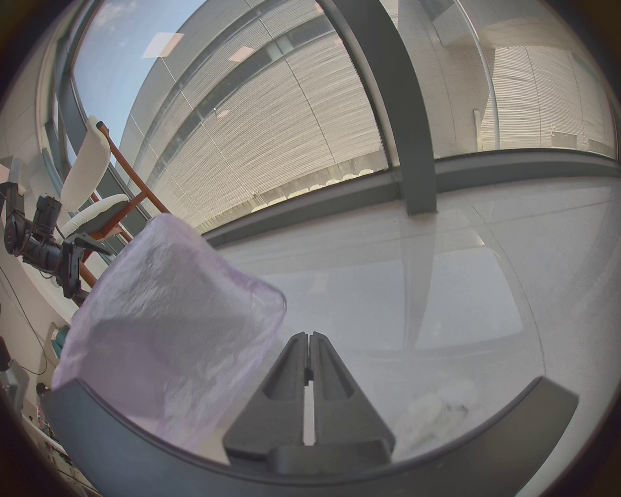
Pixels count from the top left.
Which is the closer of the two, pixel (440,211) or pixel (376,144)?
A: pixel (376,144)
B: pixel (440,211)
B
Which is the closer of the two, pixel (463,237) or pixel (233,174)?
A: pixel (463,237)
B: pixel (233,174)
A
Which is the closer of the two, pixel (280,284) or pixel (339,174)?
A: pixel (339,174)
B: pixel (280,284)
B
